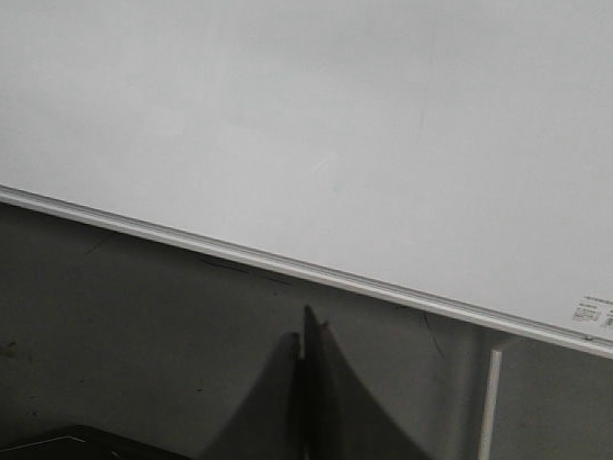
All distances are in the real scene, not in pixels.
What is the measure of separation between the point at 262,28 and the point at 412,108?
111 millimetres

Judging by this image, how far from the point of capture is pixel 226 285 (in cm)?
114.9

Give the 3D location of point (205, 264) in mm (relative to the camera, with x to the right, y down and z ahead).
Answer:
(-213, 73, 1163)

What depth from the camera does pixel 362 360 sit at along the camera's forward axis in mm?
1099

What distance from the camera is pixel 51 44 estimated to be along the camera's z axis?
1.311ft

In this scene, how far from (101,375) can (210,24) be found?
34.91 inches

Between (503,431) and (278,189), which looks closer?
(278,189)

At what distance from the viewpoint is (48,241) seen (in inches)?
46.22

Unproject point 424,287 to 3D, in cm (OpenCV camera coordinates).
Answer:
(9.6, 4.6, 45.1)

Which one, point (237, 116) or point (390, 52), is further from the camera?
point (237, 116)

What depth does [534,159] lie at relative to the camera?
0.372 meters

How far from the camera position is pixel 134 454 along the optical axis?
940mm

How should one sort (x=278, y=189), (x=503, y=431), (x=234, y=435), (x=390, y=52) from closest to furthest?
(x=234, y=435)
(x=390, y=52)
(x=278, y=189)
(x=503, y=431)

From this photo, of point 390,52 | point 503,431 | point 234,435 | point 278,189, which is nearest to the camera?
point 234,435

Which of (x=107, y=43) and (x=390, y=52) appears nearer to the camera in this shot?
(x=390, y=52)

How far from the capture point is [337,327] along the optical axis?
1122mm

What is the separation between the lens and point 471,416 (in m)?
1.063

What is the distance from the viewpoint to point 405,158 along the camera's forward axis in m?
0.391

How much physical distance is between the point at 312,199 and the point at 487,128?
0.137 meters

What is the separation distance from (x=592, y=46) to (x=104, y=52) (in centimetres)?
31.8

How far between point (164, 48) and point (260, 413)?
0.350 m

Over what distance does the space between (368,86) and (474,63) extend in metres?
0.067

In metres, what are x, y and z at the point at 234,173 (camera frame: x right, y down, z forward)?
(-0.056, -0.044, 0.429)
